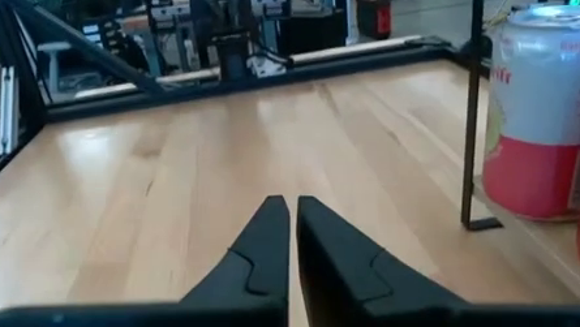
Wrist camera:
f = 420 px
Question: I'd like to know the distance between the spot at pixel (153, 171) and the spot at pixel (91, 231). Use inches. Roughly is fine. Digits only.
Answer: 5

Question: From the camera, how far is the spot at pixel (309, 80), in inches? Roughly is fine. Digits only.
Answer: 29

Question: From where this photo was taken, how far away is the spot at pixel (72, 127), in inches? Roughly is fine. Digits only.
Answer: 26

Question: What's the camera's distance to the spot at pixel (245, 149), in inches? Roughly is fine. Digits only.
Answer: 20

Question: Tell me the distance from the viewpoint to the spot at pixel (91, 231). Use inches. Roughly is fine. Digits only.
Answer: 15

